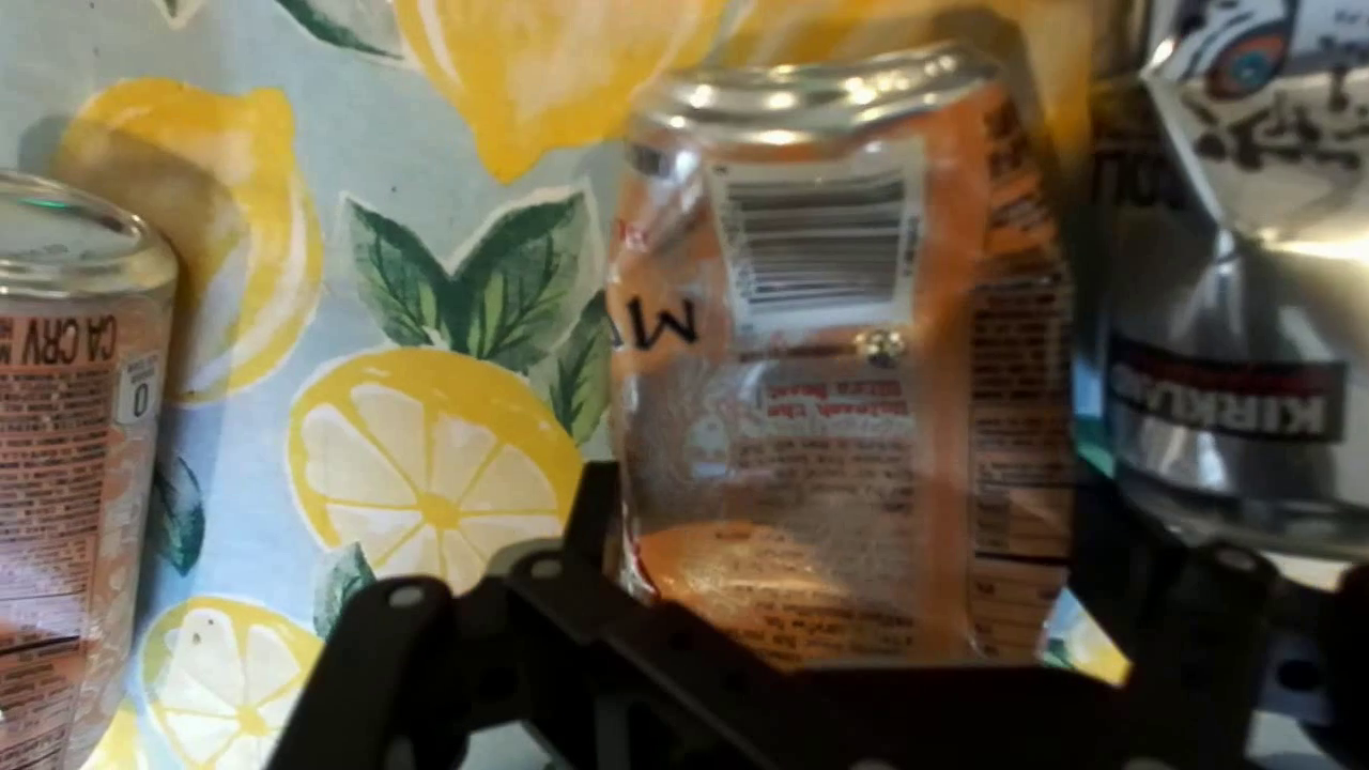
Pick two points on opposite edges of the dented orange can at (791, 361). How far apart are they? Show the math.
Real size ≈ 7.7 cm
Opposite edges: (614, 371), (1066, 348)
Size in pixels = √((1066 − 614)² + (371 − 348)²) = 453 px
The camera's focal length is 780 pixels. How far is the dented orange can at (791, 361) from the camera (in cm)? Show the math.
Depth = focal length × real size ÷ size in pixels = 780 × 7.7 ÷ 453 = 13.3 cm
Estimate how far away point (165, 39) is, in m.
0.167
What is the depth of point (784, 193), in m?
0.128
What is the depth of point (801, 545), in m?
0.142
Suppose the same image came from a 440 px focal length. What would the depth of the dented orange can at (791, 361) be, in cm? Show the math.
Depth = focal length × real size ÷ size in pixels = 440 × 7.7 ÷ 453 = 7.5 cm
